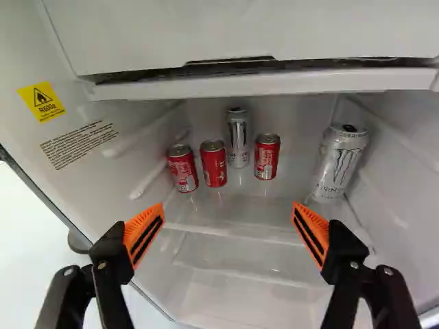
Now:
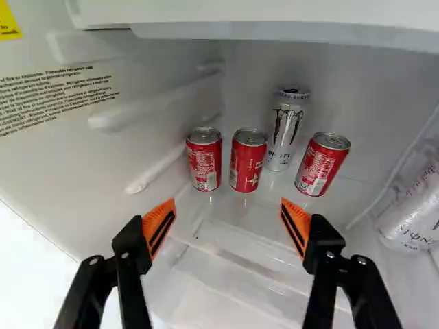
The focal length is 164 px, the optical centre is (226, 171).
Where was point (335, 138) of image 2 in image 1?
[269, 136]
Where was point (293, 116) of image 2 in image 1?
[240, 126]
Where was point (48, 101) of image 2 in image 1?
[81, 145]
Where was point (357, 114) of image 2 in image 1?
[285, 117]
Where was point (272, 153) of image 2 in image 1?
[234, 155]
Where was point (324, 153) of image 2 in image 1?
[264, 147]
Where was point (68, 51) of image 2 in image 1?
[89, 115]
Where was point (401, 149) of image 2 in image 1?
[321, 135]
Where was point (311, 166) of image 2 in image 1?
[259, 158]
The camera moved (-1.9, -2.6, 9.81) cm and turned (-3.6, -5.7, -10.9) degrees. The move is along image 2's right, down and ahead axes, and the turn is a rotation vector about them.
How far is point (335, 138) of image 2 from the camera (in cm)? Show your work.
Match in image 1: (269, 136)
Lens distortion: small
Corrected for the turn = (269, 136) rotated by (3.6, 5.7, 10.9) degrees = (295, 135)
Shift in x = 295 − 335 = -40 px
Pixels from centre = 295 − 226 = 69 px
Depth = (focal length × move right − pixels from centre × move ahead) ÷ shift = (164 × (-1.9) − 69 × 9.81) ÷ (-40) = (-311.6 − 676.89) ÷ (-40) = -988.49 ÷ (-40) = 24.7 cm
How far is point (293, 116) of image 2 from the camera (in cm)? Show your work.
Match in image 1: (240, 126)
Lens distortion: small
Corrected for the turn = (240, 126) rotated by (3.6, 5.7, 10.9) degrees = (267, 119)
Shift in x = 267 − 293 = -26 px
Pixels from centre = 267 − 226 = 41 px
Depth = (focal length × move right − pixels from centre × move ahead) ÷ shift = (164 × (-1.9) − 41 × 9.81) ÷ (-26) = (-311.6 − 402.21) ÷ (-26) = -713.81 ÷ (-26) = 27.5 cm
